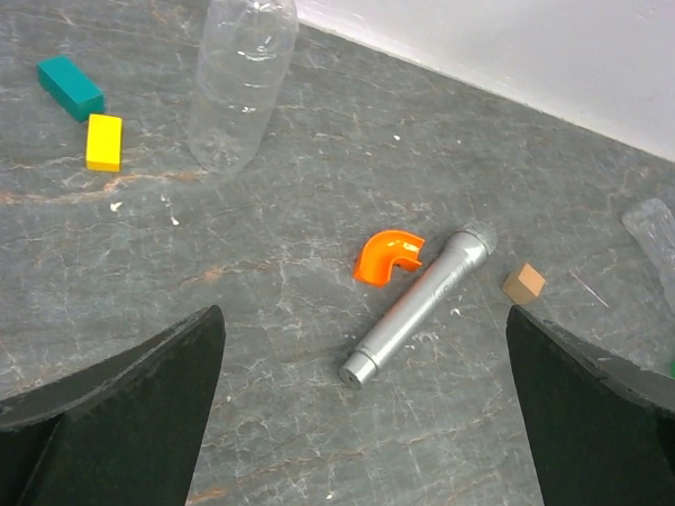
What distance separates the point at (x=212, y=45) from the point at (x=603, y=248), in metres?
Around 0.560 metres

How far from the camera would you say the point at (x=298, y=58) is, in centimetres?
Around 58.1 centimetres

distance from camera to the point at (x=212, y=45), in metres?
Around 0.353 metres

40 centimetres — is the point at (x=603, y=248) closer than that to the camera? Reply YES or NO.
NO

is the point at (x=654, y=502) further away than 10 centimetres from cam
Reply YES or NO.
NO

